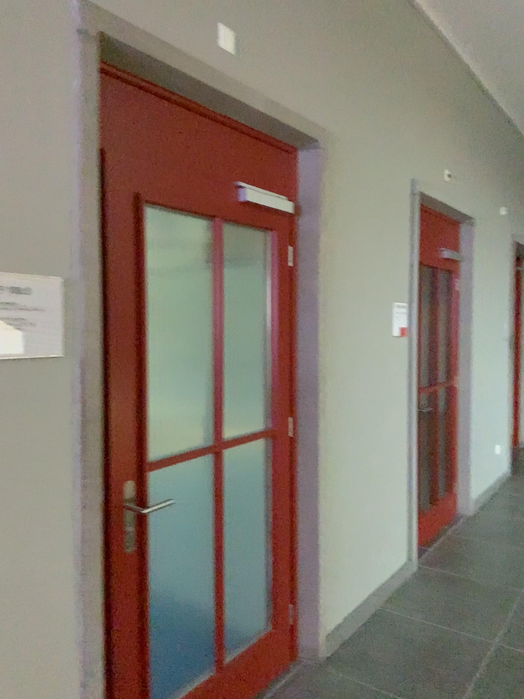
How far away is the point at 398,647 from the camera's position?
111 inches

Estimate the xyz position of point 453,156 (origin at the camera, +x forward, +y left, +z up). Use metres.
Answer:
(4.30, -1.42, 1.38)

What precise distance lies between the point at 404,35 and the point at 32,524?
11.1 feet

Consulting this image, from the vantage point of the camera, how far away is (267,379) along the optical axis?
2773 mm

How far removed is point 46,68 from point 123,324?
737 millimetres

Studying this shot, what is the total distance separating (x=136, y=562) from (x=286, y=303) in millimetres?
1316

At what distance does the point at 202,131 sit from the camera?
6.99 ft

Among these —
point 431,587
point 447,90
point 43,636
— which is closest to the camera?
point 43,636

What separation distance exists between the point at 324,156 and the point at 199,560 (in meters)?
1.84

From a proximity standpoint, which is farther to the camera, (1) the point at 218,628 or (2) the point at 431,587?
(2) the point at 431,587

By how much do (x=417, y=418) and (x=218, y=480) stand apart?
218cm

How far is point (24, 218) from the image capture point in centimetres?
146

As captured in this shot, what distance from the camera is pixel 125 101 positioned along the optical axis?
1.83m

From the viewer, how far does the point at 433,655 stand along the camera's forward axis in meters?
2.75

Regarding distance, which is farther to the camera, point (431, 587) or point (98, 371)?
point (431, 587)

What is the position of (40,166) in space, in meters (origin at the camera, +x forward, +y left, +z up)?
(1.49, 0.57, 0.45)

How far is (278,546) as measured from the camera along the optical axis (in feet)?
9.04

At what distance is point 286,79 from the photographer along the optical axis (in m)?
2.42

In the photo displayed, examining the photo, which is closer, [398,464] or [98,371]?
[98,371]

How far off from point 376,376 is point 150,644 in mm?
1873

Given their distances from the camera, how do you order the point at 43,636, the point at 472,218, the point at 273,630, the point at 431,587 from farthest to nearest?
the point at 472,218 → the point at 431,587 → the point at 273,630 → the point at 43,636

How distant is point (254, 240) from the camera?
2.75 meters

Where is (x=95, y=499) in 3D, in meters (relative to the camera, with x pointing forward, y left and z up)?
(1.64, 0.47, -0.45)
